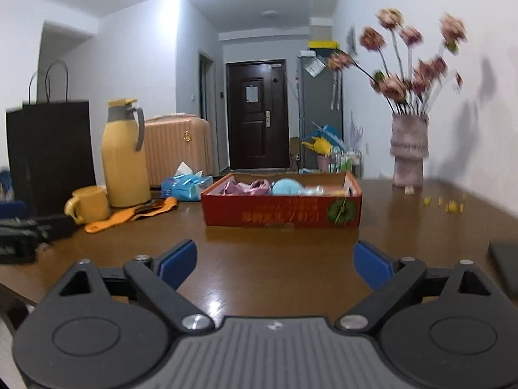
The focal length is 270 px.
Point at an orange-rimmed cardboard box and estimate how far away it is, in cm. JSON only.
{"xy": [222, 210], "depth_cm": 54.1}
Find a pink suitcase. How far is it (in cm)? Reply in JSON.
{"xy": [176, 138], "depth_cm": 82.7}
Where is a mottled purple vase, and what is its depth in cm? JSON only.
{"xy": [409, 143], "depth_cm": 76.1}
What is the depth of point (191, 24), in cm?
313.7
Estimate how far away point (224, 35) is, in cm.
446.1
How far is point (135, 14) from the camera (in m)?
2.663
